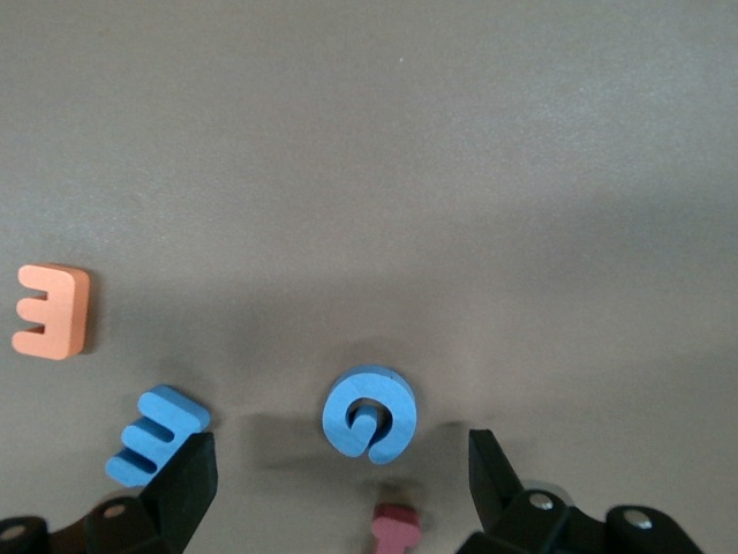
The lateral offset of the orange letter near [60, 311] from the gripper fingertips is 95 mm left.
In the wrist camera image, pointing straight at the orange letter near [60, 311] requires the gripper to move up.
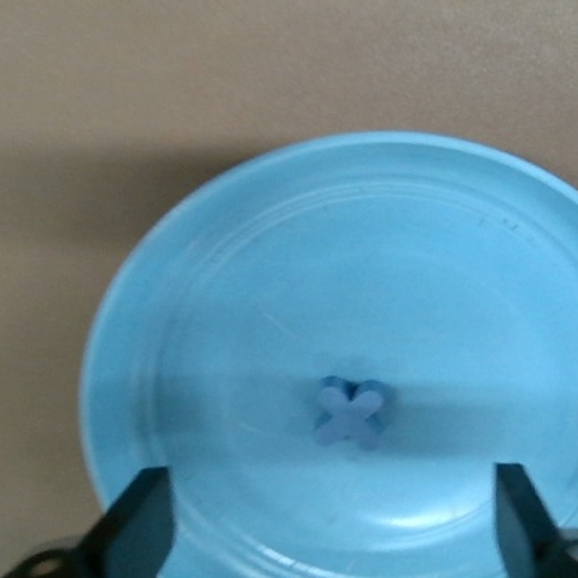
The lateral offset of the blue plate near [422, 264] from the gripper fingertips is 28 mm right.
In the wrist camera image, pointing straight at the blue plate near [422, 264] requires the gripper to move up.
